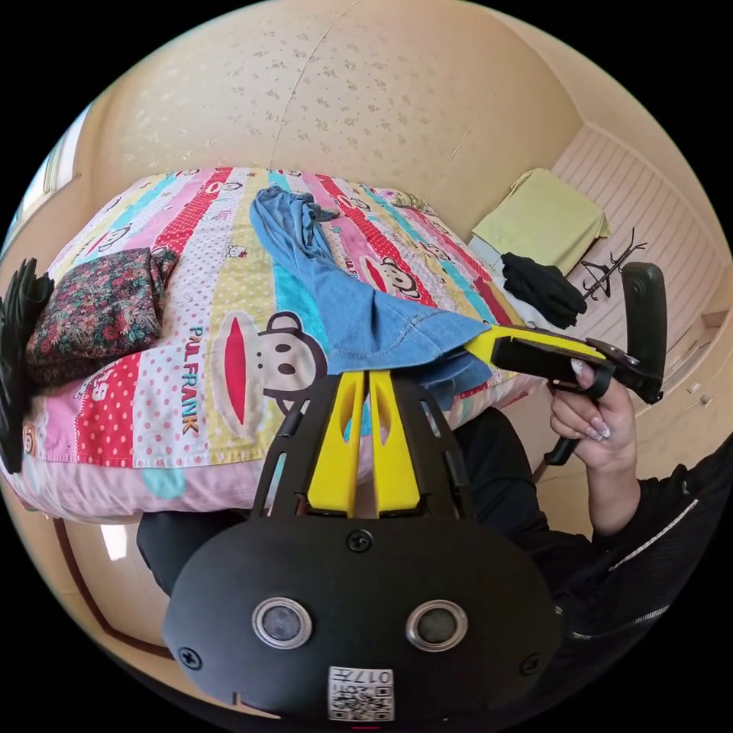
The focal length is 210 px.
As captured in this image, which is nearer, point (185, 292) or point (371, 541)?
point (371, 541)

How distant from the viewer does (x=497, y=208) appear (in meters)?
1.48

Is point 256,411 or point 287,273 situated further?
point 287,273

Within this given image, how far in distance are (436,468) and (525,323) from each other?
733mm

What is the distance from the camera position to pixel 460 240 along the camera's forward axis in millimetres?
1124

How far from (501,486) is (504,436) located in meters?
0.13

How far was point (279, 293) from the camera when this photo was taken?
338mm

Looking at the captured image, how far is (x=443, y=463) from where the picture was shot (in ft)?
0.24

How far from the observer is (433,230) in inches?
41.12

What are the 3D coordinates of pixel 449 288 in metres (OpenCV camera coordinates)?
(0.265, -0.280, 0.644)

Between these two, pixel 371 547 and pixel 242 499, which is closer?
pixel 371 547

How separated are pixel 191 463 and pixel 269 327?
21.2 cm

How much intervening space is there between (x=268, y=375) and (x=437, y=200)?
6.374ft

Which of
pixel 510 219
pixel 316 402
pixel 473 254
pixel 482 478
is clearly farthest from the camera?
pixel 510 219

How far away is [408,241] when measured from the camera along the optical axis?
78.1 cm

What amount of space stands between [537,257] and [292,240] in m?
1.96

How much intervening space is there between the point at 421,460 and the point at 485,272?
1157 mm

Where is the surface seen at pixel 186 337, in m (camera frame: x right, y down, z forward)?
(-0.255, -0.052, 0.236)

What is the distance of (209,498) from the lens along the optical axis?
17.7cm

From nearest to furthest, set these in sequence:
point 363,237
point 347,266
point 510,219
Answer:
point 347,266 < point 363,237 < point 510,219

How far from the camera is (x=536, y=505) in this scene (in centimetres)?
28.5

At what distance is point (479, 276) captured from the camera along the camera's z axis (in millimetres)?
857

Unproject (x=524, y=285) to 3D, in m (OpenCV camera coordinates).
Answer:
(0.513, -0.290, 0.565)
